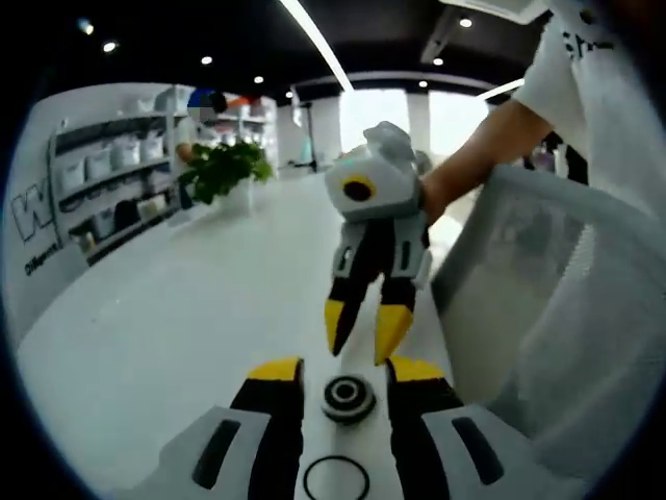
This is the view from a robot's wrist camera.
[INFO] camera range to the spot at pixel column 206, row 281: 338 millimetres
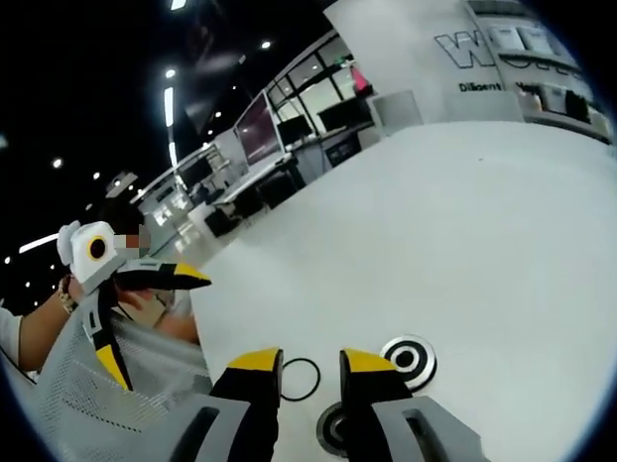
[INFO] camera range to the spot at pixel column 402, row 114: 1426 millimetres
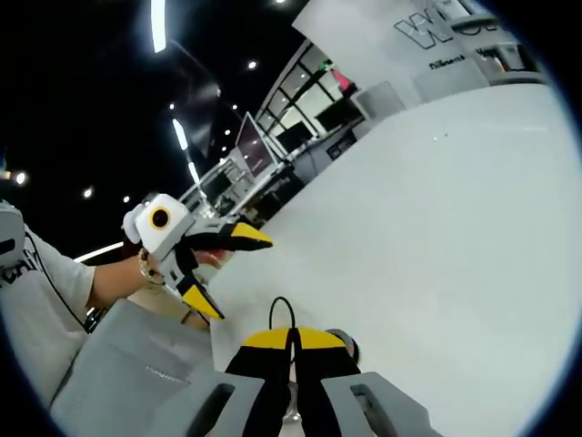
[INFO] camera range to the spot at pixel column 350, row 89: 1875 millimetres
